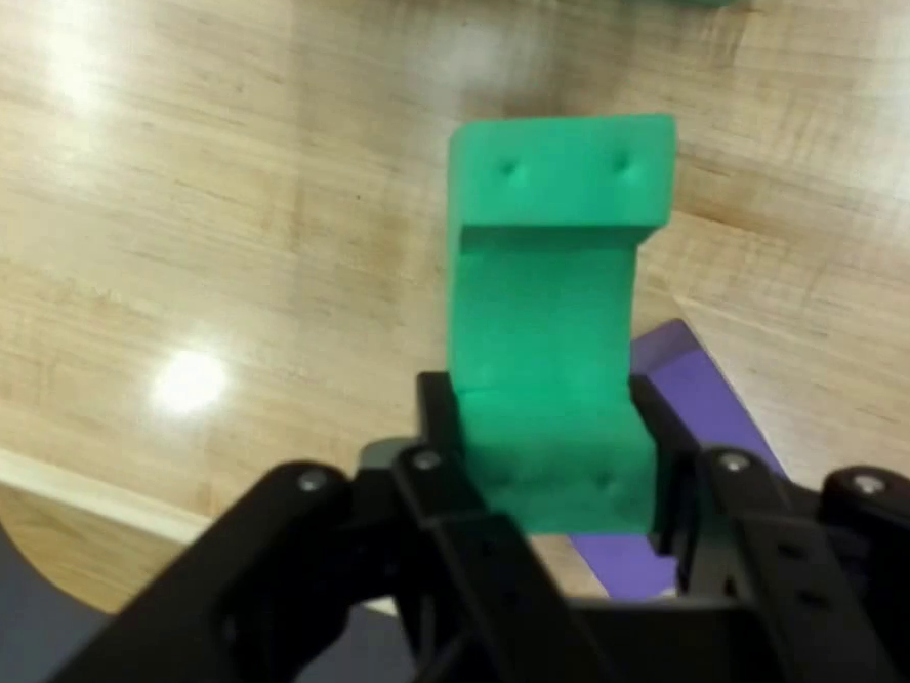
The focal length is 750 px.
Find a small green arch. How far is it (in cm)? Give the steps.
Position in the image: (550, 323)
Edges: (559, 534), (561, 118)
Size in pixels = sqrt((561 - 559)^2 + (534 - 118)^2) = 416 px
True size: about 7.7 cm
Distance = focal length * true size / size in pixels = 750 * 7.7 / 416 = 13.9 cm
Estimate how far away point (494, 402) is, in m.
0.151
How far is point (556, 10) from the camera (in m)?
0.260
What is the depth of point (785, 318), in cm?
27.7
